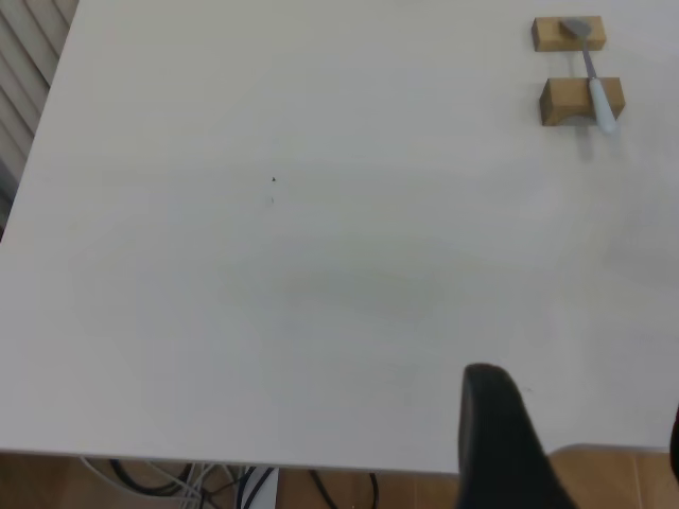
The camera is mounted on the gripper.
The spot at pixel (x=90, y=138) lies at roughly 0.57 m from the camera.
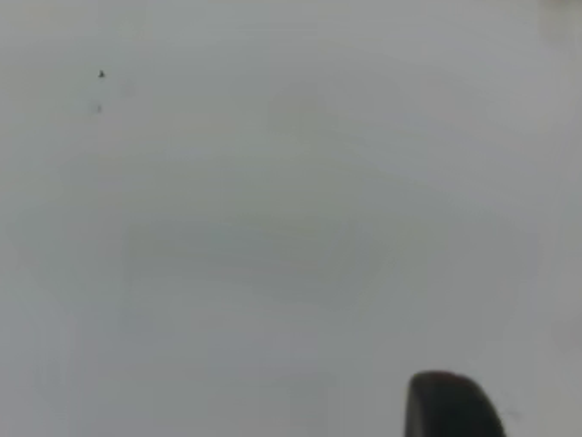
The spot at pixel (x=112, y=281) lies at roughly 0.49 m from the camera.
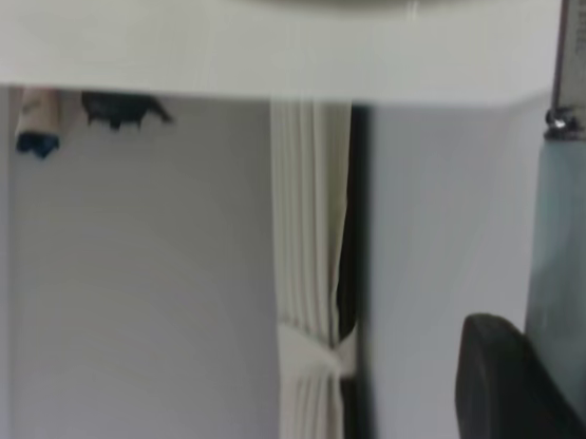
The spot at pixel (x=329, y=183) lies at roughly 1.25 m from the camera.
